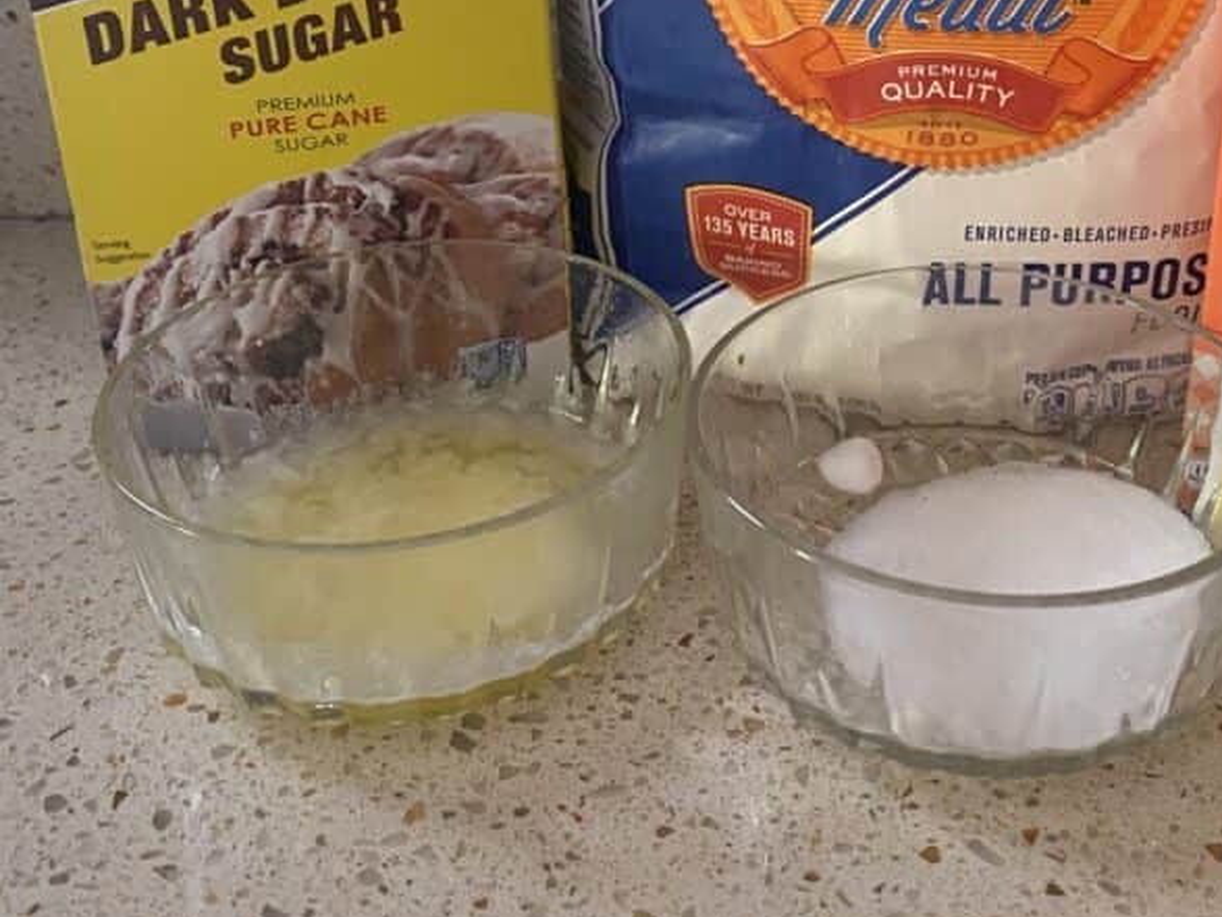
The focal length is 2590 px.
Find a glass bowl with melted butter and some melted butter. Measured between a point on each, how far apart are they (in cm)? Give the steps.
Glass bowl with melted butter: pixel (402, 473), depth ≈ 45.0 cm
Melted butter: pixel (416, 589), depth ≈ 40.9 cm
Offset across the image ≈ 1.6 cm
Depth offset = 45.0 − 40.9 = 4.1 cm
Total distance = √(offset across the image² + depth offset²) = √(1.6² + 4.1²) = 4.4 cm
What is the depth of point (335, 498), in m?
0.444
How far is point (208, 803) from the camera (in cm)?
40.5
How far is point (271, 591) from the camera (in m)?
0.407
